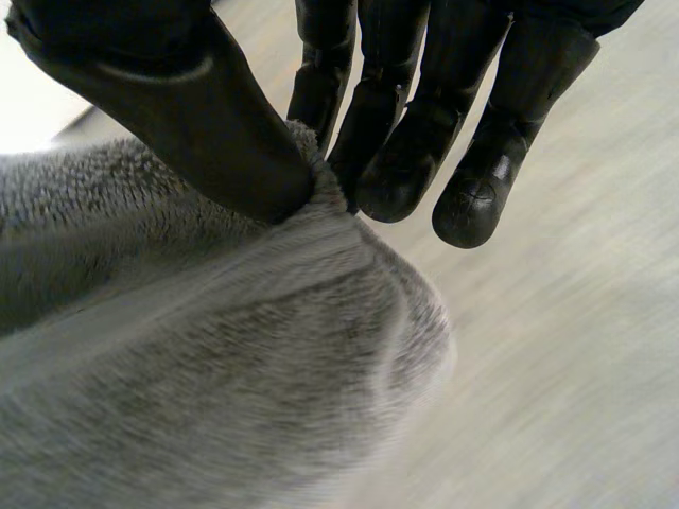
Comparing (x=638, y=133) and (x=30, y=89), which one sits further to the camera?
(x=30, y=89)

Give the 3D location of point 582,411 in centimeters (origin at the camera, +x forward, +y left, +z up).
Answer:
(46.1, -27.5, -17.9)

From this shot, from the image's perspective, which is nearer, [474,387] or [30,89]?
[474,387]

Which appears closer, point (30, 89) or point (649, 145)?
point (649, 145)

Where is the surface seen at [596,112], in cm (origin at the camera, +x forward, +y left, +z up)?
(53.6, -33.8, 17.9)

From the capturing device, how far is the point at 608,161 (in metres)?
0.517

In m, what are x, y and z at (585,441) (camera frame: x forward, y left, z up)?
(0.454, -0.273, -0.209)

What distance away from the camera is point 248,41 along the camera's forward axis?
2.536ft

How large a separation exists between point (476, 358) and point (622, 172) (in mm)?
291

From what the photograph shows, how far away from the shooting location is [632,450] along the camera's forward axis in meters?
0.438

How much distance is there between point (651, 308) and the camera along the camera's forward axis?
46.3cm

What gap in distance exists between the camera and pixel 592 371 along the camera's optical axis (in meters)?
0.467

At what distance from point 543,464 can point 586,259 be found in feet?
0.793

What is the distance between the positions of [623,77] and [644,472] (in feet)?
1.542

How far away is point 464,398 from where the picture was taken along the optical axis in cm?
50.4

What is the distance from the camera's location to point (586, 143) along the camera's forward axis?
531mm

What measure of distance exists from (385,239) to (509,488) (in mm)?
334

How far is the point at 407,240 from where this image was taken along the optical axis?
0.577 meters

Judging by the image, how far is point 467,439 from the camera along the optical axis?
19.36 inches

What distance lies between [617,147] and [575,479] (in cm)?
39.5

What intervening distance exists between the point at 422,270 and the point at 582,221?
8.03 inches
